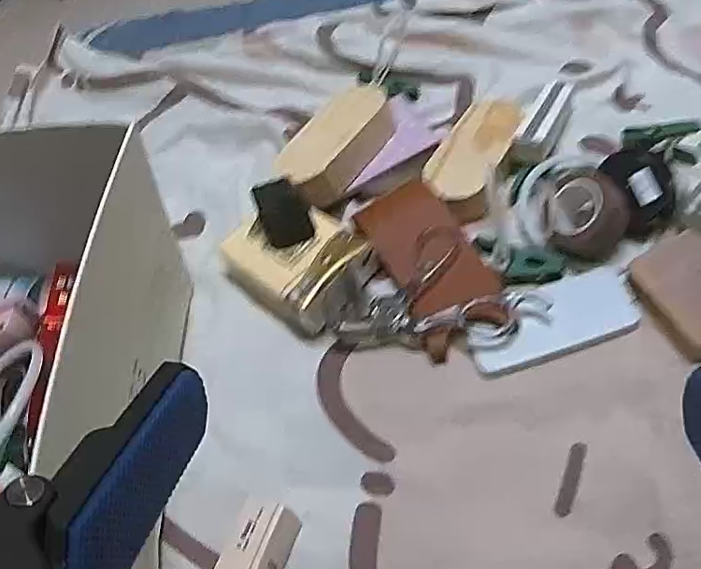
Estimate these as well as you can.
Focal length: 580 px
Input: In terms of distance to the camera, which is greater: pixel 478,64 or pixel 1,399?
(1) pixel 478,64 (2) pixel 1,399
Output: (1) pixel 478,64
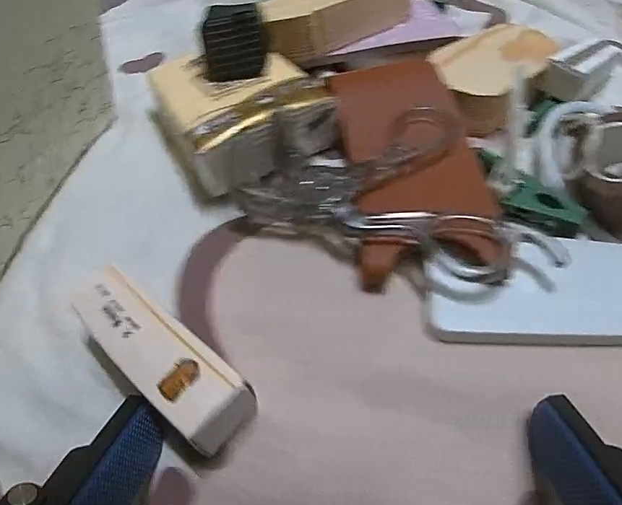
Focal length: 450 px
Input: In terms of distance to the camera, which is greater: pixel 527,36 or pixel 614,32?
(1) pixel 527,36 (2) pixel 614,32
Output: (2) pixel 614,32
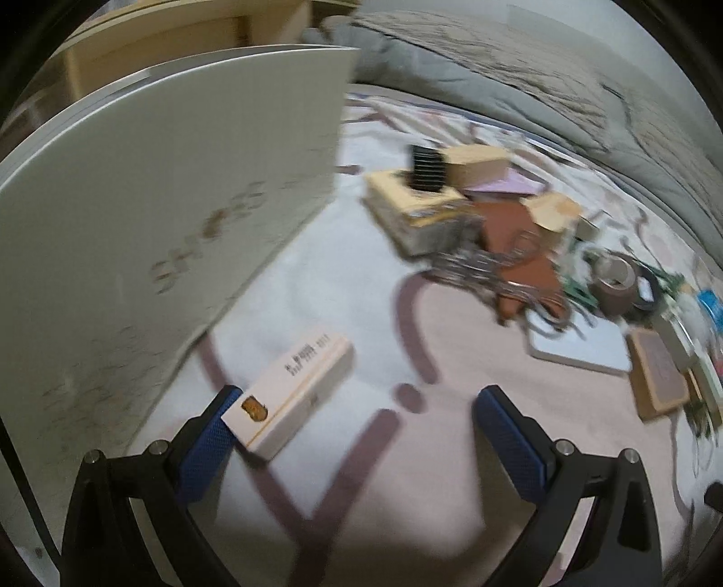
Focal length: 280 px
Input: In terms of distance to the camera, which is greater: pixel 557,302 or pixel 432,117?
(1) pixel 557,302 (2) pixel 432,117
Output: (2) pixel 432,117
